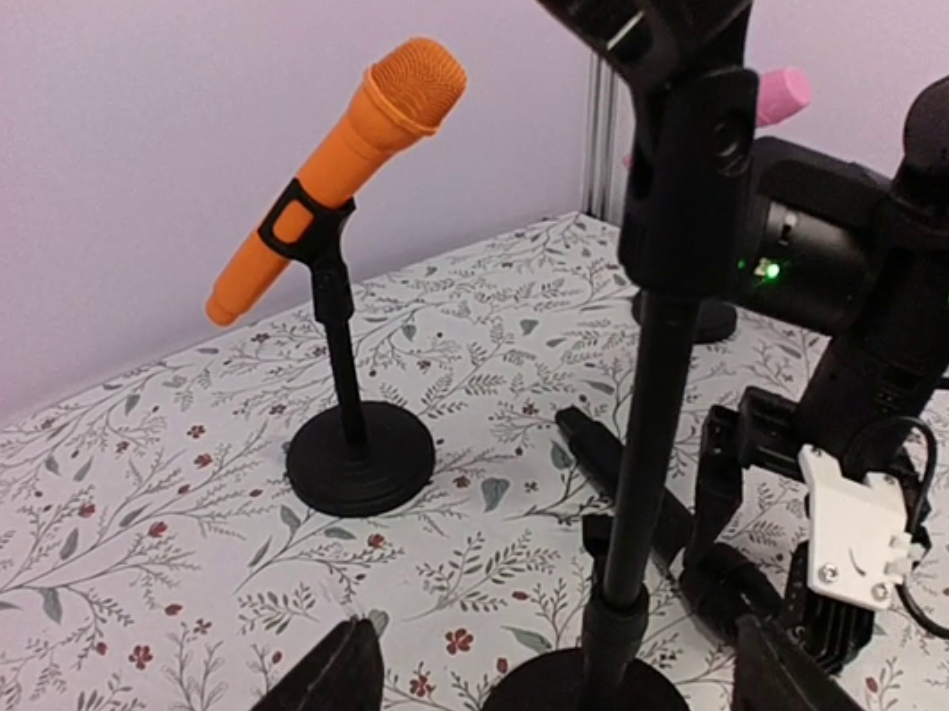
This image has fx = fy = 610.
the orange microphone @ x=413, y=86 offset from the jaw tips along pointing direction	9.1 in
shift to point the gripper at the orange microphone @ x=413, y=86	left by 2.7 in, up by 3.3 in
